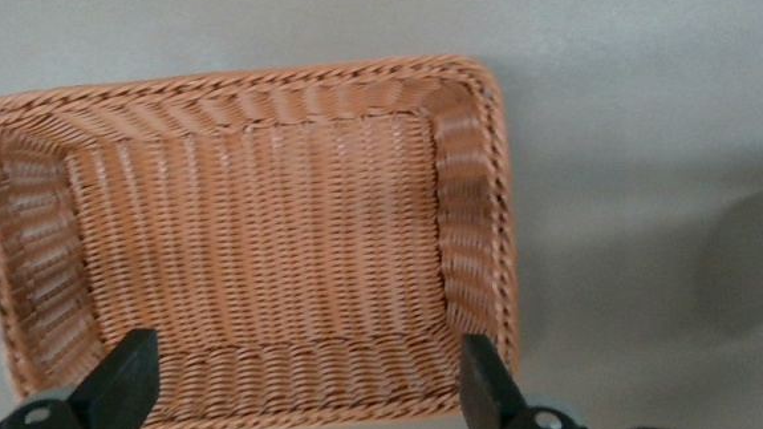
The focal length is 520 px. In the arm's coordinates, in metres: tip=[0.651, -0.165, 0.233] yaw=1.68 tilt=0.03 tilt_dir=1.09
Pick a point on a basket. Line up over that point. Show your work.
Basket: at (304, 223)
Going straight down, the gripper lands at: (321, 216)
Offset right in the picture: about -0.013 m
Offset up in the picture: about -0.006 m
Picture right, in the arm's axes = (cos(yaw), sin(yaw)) = (cos(1.68), sin(1.68)) = (-0.109, 0.994)
Picture up, in the arm's axes = (-sin(yaw), cos(yaw)) = (-0.994, -0.109)
Move = offset right * picture right + offset up * picture up = -0.013 * (-0.109, 0.994) + (-0.006) * (-0.994, -0.109) = (0.007, -0.012) m
Goal = tip + move = (0.651, -0.165) + (0.007, -0.012) = (0.658, -0.177) m
Distance to move = sqrt(0.007^2 + (-0.012)^2) = 0.014 m
Lined up before the move (within 0.02 m)? 0.014 < 0.02, so yes
